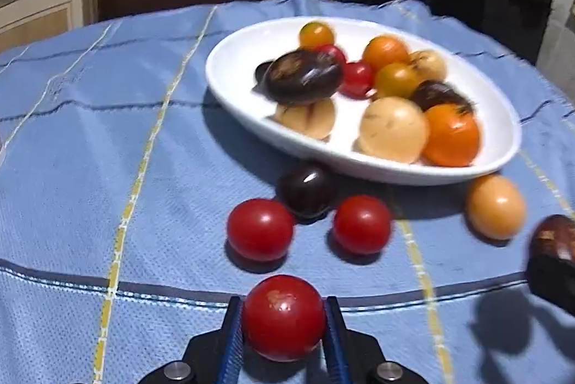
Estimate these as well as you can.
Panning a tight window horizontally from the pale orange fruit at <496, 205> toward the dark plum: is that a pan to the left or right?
left
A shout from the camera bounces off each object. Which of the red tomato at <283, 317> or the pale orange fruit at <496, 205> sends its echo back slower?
the pale orange fruit
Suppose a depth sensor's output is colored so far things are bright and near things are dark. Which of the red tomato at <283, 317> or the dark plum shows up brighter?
the dark plum
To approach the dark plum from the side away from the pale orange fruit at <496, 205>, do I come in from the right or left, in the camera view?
left
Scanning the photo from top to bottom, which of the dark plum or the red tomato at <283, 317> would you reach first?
the dark plum
